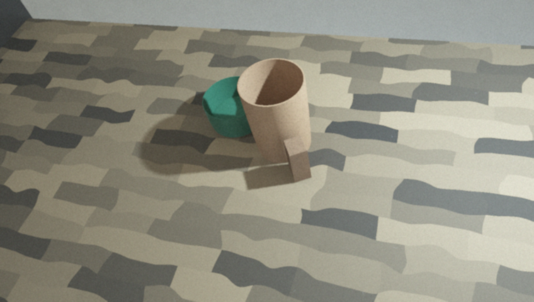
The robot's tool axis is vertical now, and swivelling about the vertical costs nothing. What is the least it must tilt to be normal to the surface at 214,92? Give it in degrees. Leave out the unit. 89
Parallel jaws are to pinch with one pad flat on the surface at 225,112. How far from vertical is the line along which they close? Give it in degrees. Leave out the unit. 0
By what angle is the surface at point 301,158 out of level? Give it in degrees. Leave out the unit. 90
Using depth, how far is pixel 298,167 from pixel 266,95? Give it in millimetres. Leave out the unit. 150
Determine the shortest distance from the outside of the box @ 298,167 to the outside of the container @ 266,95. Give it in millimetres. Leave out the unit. 8
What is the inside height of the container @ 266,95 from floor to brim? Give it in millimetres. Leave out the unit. 150
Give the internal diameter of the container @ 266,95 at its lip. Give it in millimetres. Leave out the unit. 104
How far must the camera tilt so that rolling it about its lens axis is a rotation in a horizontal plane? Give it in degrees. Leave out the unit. 39
